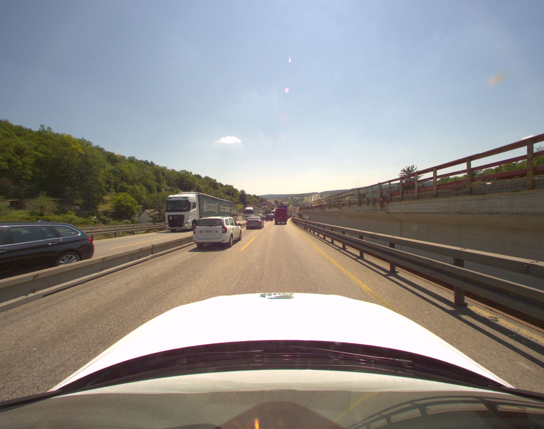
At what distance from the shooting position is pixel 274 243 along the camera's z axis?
11.4 metres

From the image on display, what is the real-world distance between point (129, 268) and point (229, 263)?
9.86ft

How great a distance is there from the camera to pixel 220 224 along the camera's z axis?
9.07 metres

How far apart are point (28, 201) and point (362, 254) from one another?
7935 centimetres

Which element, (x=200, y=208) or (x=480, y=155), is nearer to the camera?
(x=480, y=155)

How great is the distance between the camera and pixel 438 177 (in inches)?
403

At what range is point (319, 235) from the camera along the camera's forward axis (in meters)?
15.4

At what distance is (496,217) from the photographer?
7.79 meters

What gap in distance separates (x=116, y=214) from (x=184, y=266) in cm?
8046

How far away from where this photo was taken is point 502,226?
8.18 meters

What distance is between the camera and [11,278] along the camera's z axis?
364 cm

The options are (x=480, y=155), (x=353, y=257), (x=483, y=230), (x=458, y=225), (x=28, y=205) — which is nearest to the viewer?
(x=353, y=257)

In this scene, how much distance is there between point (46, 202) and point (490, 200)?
8051 cm

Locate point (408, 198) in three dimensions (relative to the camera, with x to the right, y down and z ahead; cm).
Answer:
(835, -96, 1253)

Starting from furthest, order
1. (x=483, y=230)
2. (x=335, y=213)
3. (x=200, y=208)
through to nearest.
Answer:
(x=335, y=213) → (x=200, y=208) → (x=483, y=230)

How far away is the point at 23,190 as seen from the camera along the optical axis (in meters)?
57.9

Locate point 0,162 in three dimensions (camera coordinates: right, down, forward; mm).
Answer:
(-65691, -12301, 50776)

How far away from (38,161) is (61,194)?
34.7 ft

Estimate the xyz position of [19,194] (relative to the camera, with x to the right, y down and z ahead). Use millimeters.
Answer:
(-68631, -5316, 57131)

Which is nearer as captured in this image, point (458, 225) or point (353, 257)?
point (353, 257)

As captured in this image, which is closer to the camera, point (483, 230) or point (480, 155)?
point (480, 155)

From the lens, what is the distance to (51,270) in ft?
14.1

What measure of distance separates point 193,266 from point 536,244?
11.9 metres
